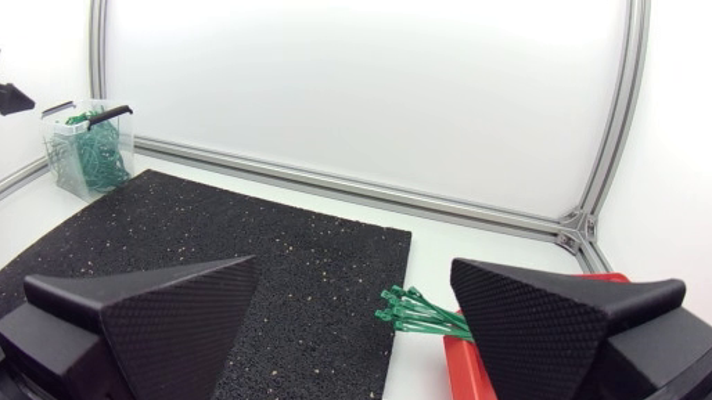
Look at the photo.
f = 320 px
Operator: Locate any box with one point.
Robot: 471,378
Operator: Say how much deeper the spot at pixel 200,125 sits than the spot at pixel 241,399. (in cm) Just the number.
Robot: 44.7
